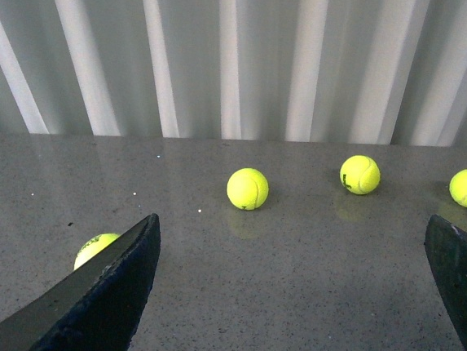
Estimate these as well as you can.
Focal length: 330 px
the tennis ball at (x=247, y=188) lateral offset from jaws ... left 0.028 meters
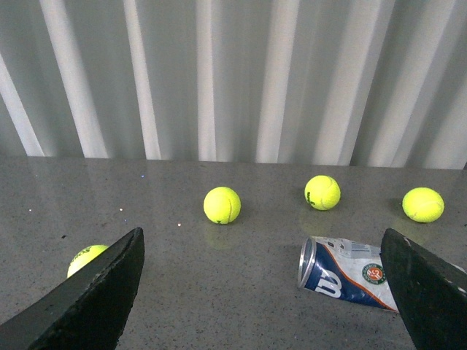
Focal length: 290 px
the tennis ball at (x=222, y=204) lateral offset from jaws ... left 0.026 meters
